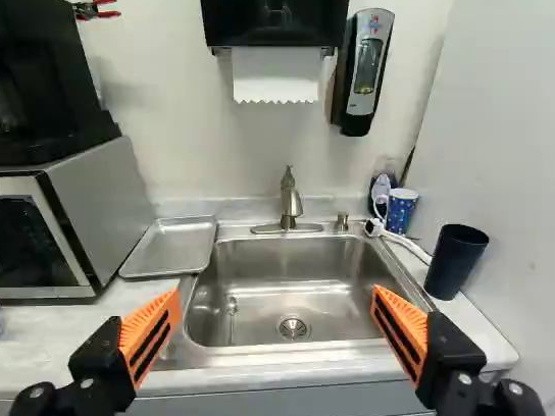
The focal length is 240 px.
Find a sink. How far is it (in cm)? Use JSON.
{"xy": [290, 288], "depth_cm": 89.0}
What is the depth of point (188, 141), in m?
0.793
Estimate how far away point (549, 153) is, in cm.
40.9
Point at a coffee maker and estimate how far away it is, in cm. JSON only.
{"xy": [19, 73], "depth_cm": 46.0}
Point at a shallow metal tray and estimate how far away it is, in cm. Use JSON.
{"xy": [169, 249], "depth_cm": 76.6}
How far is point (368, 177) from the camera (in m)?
0.903
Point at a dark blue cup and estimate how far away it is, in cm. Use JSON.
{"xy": [457, 261], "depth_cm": 52.6}
